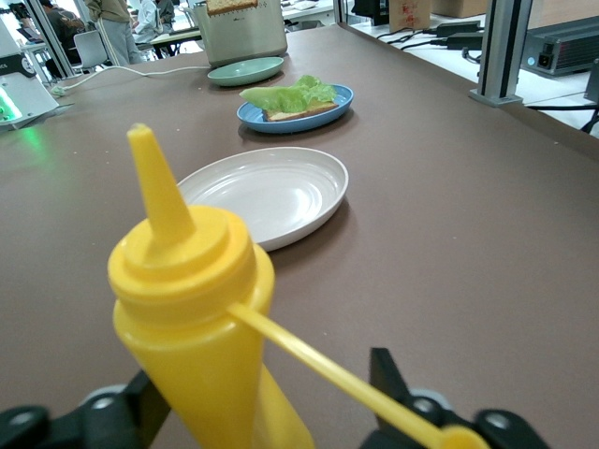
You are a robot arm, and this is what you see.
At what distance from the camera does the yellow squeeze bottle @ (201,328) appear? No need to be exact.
94 mm.
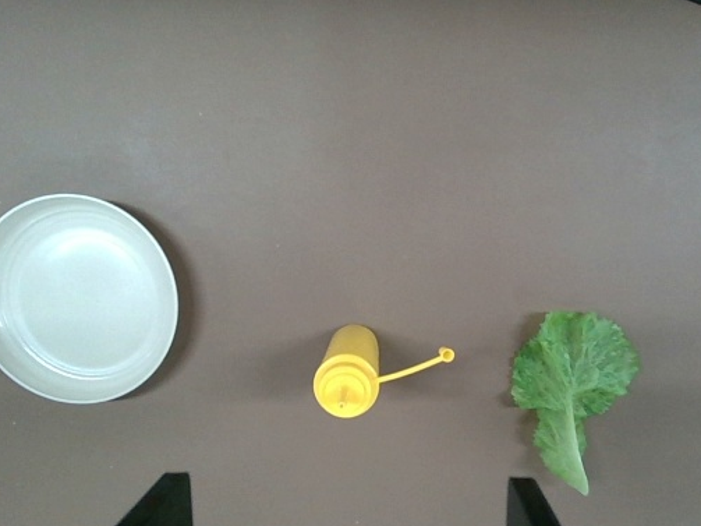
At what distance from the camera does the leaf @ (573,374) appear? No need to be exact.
491 mm.
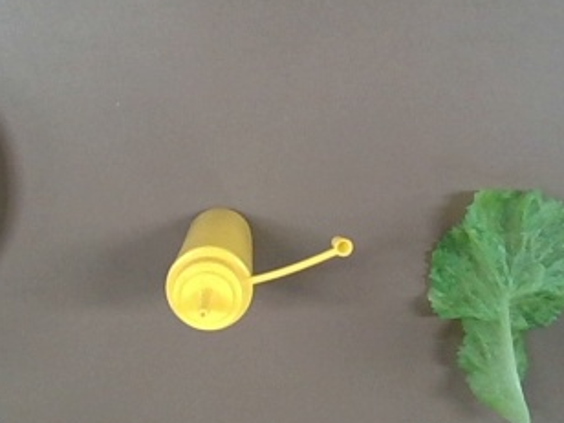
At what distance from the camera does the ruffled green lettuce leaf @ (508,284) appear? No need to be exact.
511 mm.
